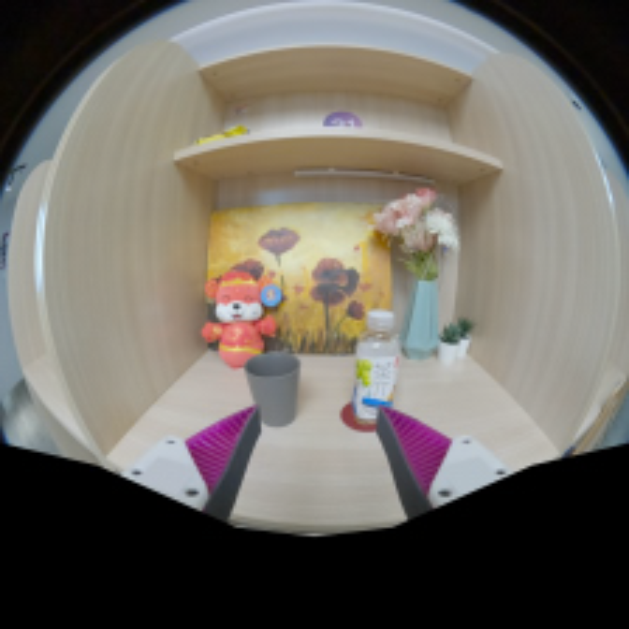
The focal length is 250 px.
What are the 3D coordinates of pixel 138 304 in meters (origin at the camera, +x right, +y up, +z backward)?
(-0.326, 0.017, -0.368)

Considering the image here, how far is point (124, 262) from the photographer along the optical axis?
0.320 metres

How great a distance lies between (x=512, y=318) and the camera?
1.322ft

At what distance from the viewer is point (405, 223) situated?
459mm

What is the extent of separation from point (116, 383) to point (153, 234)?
29.2 cm

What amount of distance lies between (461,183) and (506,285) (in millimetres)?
354

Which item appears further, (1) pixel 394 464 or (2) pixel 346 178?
(2) pixel 346 178

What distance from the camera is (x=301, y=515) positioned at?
0.206 meters

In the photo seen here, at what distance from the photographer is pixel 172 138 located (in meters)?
0.364

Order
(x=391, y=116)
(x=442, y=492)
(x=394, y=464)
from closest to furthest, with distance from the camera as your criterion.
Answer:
1. (x=442, y=492)
2. (x=394, y=464)
3. (x=391, y=116)

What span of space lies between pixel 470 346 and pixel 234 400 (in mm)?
621

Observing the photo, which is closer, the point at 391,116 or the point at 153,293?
the point at 153,293

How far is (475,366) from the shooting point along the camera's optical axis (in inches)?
20.80

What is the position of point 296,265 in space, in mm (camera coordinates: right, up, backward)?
(-49, 124, -621)

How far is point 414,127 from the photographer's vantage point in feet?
1.796

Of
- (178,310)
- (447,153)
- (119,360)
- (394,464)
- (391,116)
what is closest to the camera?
(394,464)

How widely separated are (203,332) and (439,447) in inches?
21.92

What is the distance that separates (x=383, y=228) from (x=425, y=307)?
0.694 ft

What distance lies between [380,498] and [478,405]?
0.289 metres

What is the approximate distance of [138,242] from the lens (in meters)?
0.351

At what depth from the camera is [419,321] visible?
1.847ft

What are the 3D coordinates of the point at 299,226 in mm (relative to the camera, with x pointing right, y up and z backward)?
(-42, 230, -617)
